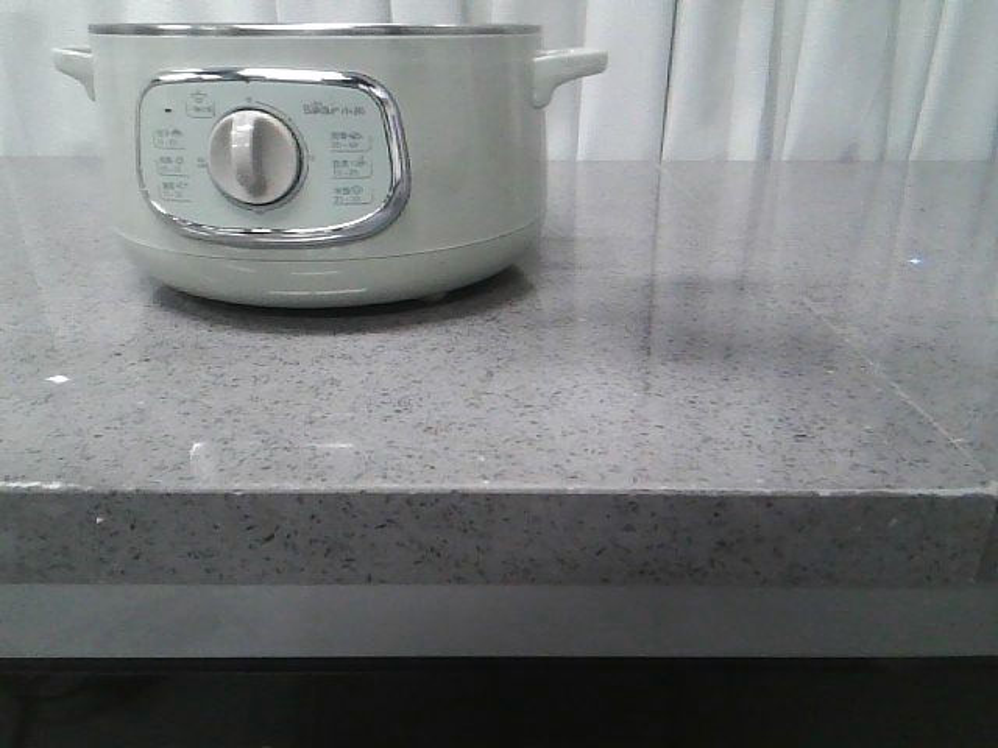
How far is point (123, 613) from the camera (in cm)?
29.3
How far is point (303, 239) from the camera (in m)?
0.348
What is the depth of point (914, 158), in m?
0.831
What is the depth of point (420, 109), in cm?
34.2
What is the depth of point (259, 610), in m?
0.293
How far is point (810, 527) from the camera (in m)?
0.254
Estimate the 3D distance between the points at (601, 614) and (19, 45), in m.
0.847
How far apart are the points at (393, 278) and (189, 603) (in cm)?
16.5
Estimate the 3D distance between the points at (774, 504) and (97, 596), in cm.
24.9
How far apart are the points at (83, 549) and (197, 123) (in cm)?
18.1
